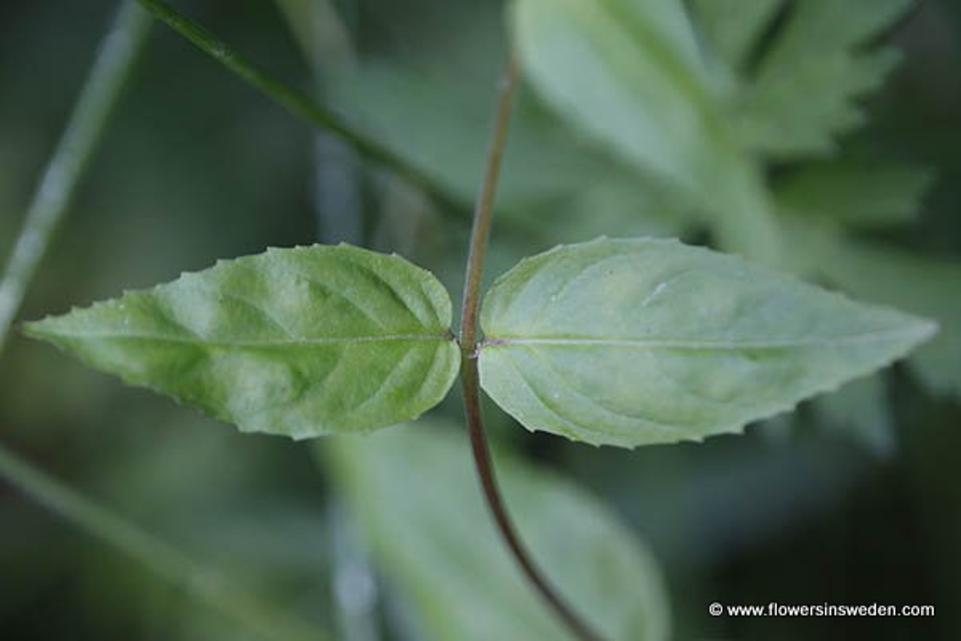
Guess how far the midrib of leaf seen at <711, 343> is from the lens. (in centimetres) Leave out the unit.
15.7
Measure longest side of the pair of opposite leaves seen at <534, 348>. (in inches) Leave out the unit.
3.6
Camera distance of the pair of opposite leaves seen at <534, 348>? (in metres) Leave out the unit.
0.163
